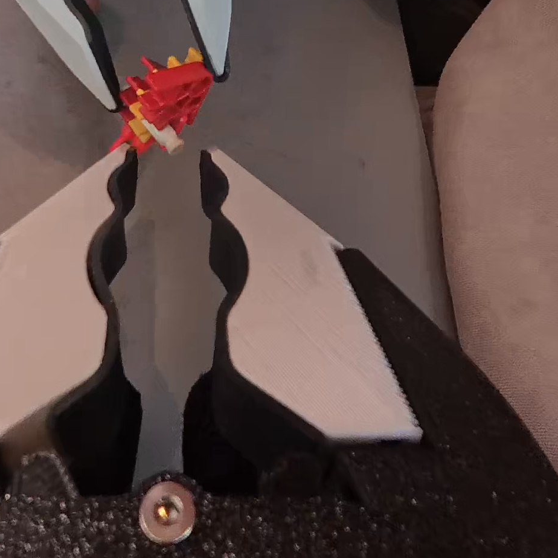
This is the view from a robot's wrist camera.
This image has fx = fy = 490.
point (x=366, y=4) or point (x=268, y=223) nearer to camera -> Point (x=268, y=223)
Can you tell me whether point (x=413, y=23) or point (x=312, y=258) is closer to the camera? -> Point (x=312, y=258)
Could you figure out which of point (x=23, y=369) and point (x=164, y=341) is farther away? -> Point (x=164, y=341)
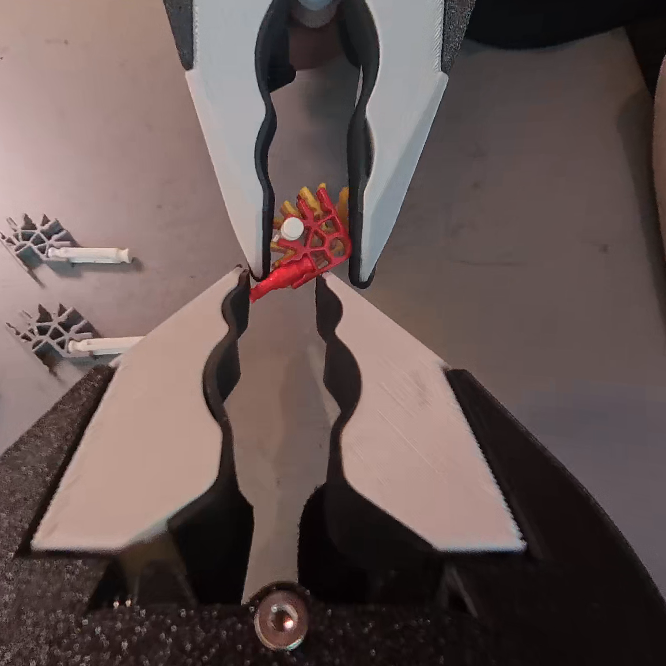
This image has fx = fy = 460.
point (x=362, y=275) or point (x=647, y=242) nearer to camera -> Point (x=362, y=275)
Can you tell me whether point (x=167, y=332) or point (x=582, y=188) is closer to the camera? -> Point (x=167, y=332)
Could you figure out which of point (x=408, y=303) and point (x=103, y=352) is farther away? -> Point (x=408, y=303)
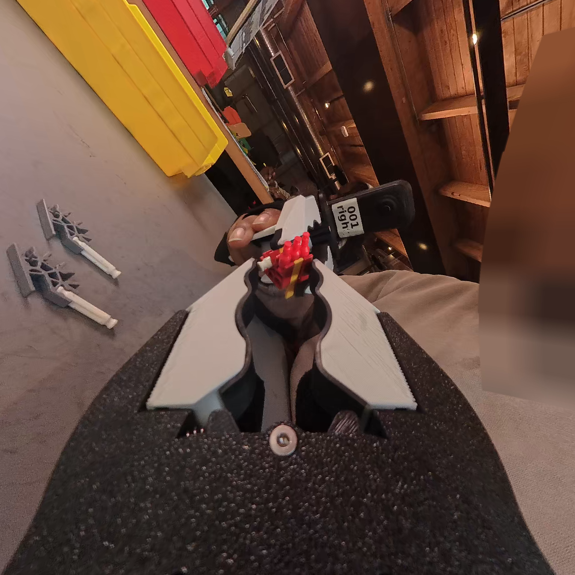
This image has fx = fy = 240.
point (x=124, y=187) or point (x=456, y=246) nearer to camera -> Point (x=124, y=187)
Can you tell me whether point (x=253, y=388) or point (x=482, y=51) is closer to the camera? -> Point (x=253, y=388)
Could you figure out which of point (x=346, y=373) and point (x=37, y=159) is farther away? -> Point (x=37, y=159)
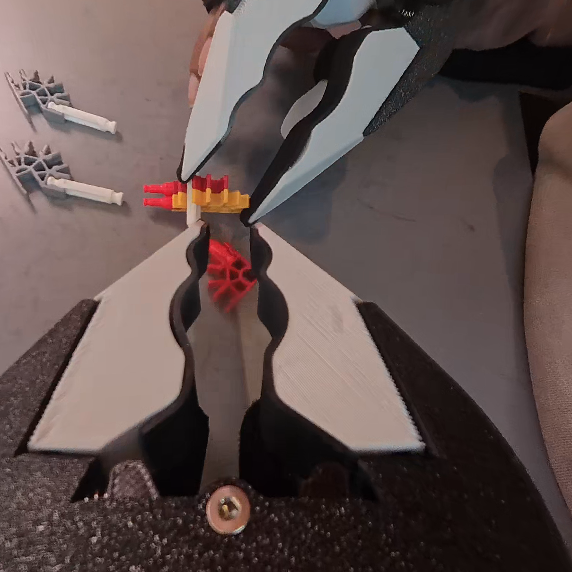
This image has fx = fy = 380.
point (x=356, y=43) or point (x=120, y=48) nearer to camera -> Point (x=356, y=43)
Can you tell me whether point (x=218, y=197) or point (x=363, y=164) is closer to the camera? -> Point (x=218, y=197)
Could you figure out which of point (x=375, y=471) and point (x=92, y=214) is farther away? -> Point (x=92, y=214)
